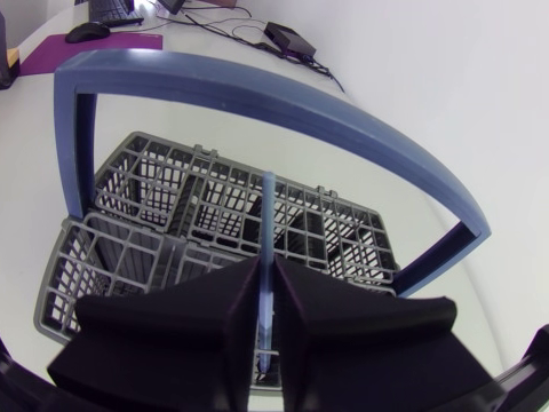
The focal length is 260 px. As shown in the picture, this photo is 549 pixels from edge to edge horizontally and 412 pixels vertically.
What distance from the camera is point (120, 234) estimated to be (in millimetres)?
115

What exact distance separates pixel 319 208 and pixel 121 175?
0.460 feet

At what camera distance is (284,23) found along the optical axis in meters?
1.040

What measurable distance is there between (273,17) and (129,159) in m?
1.367

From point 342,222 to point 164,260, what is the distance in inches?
5.15

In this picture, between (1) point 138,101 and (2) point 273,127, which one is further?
(2) point 273,127

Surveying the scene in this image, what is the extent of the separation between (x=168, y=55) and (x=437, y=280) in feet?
1.627

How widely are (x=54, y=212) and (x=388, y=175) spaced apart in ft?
1.938

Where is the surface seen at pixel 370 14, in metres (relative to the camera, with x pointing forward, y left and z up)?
(0.622, -0.310, 0.605)

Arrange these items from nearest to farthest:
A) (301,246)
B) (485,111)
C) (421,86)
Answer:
(301,246) < (485,111) < (421,86)

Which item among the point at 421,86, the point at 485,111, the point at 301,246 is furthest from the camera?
the point at 421,86

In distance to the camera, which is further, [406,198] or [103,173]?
[406,198]

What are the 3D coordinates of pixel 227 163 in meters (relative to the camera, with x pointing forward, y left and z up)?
(0.180, 0.034, 0.030)

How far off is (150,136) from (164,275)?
4.02 inches

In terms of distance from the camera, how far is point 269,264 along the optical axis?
94 millimetres

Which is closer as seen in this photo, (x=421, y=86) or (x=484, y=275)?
(x=484, y=275)

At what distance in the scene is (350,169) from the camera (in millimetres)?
478

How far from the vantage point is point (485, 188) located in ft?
1.391

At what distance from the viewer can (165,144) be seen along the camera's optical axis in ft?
0.548

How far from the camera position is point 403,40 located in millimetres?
549

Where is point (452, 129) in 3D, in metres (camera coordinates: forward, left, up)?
(0.482, -0.414, 0.170)

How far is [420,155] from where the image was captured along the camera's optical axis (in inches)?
3.12

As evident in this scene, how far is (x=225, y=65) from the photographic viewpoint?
6.3 cm
